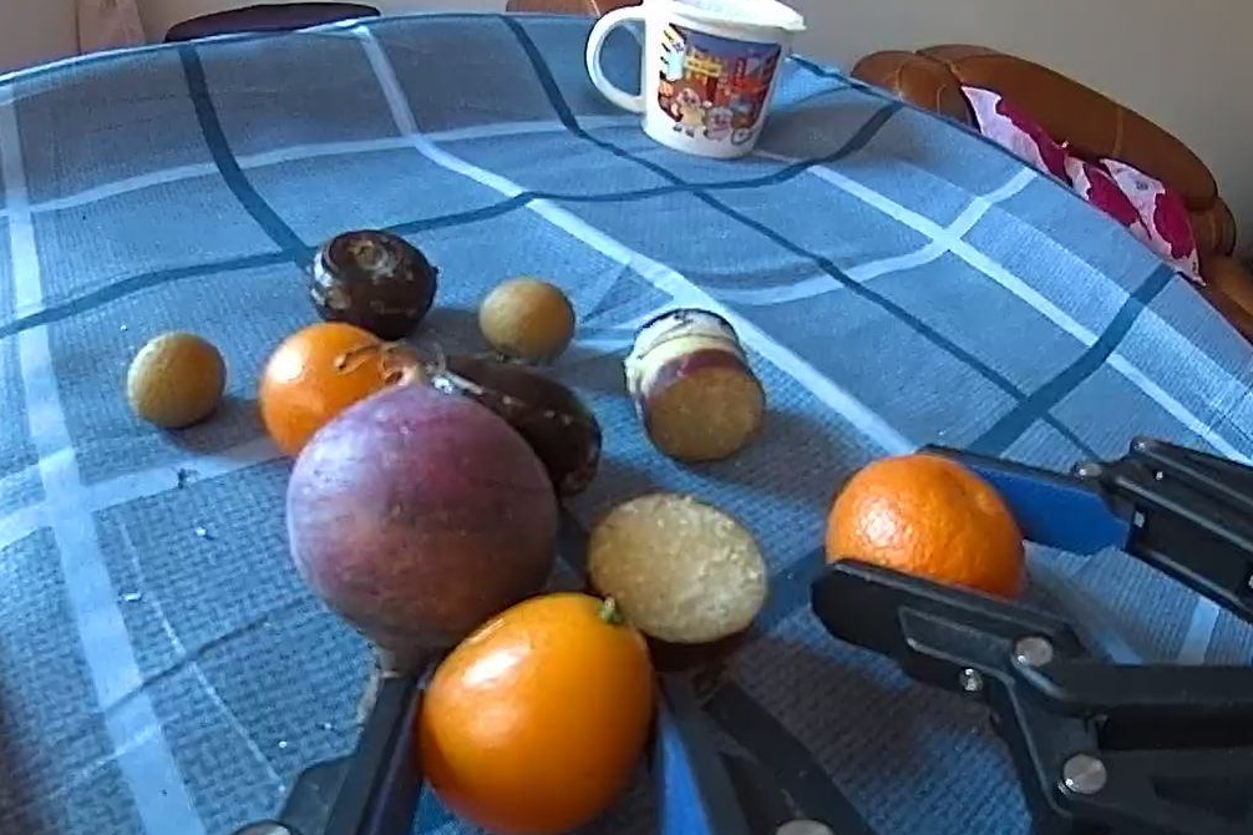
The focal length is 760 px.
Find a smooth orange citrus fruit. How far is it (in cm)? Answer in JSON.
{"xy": [538, 712], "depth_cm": 10.1}
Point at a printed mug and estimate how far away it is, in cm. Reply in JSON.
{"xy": [718, 42], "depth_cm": 35.8}
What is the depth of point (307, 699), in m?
0.139
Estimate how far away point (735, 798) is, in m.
0.086
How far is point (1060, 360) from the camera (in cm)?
29.3
